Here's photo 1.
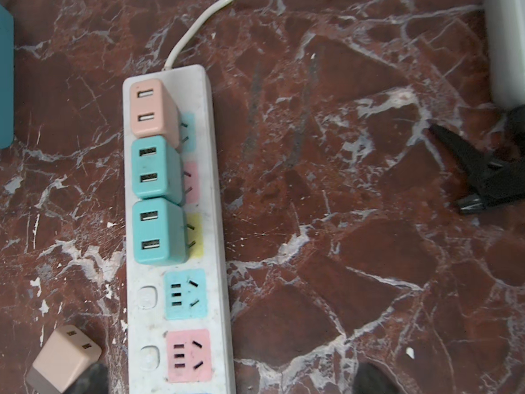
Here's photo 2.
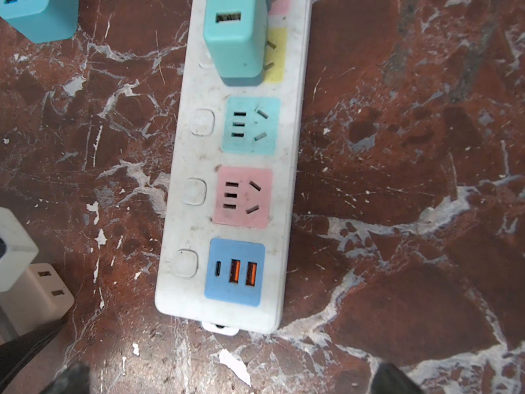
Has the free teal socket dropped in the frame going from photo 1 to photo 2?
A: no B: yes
A
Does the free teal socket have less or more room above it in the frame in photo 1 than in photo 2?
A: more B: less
A
